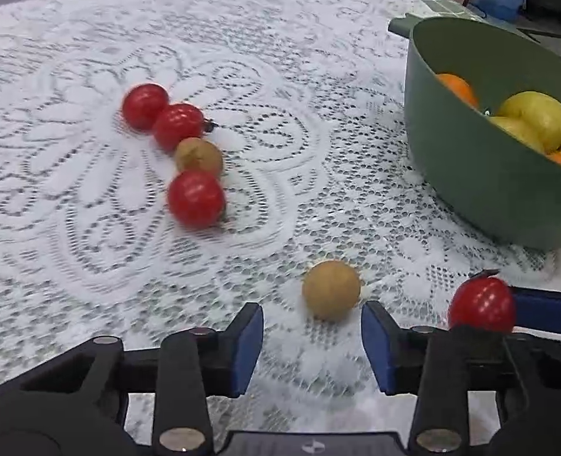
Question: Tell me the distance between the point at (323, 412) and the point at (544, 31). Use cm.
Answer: Approximately 280.3 centimeters.

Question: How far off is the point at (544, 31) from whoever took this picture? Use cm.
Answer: Approximately 211.7 centimeters.

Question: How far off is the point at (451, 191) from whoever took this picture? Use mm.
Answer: Approximately 235 millimeters.

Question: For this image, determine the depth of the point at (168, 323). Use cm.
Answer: Approximately 18.7 centimeters.

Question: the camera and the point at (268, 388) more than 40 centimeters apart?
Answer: No.

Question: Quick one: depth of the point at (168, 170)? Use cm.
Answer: Approximately 25.1 centimeters.

